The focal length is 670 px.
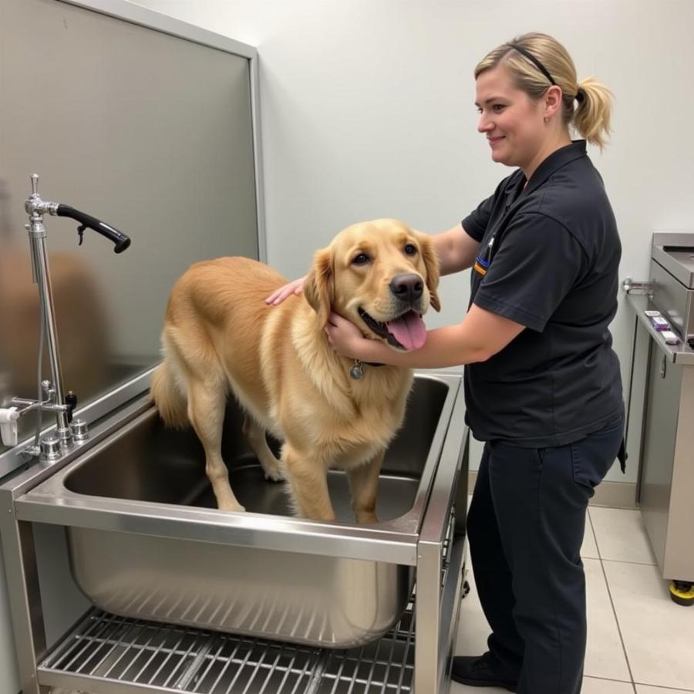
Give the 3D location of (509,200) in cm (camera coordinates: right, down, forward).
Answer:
(33, -30, 137)

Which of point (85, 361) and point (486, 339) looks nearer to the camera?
point (486, 339)

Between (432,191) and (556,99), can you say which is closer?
(556,99)

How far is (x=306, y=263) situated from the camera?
262 centimetres

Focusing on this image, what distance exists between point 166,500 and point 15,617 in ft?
1.68

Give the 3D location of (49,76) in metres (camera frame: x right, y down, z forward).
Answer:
(-0.64, -0.58, 1.44)

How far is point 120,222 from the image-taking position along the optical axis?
1738 millimetres

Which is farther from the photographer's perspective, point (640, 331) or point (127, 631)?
point (640, 331)

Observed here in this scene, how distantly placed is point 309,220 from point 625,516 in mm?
1639

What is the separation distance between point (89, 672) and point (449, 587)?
843mm

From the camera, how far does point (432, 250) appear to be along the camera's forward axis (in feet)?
4.66

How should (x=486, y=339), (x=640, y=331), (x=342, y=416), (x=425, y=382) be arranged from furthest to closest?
(x=640, y=331) > (x=425, y=382) > (x=342, y=416) > (x=486, y=339)

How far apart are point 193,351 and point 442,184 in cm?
116

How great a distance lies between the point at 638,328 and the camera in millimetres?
2400

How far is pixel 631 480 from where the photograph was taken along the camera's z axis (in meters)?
2.57

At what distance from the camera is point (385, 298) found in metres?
1.22

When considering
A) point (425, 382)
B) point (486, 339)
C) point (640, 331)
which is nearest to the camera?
point (486, 339)

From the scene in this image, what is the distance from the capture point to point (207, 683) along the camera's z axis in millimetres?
1405

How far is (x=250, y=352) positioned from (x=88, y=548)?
56 cm

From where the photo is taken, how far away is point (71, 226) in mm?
1539

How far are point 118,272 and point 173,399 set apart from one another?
0.36 metres

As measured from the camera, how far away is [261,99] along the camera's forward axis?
2500 millimetres

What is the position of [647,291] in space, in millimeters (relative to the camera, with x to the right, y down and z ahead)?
(1055, -196, 2361)
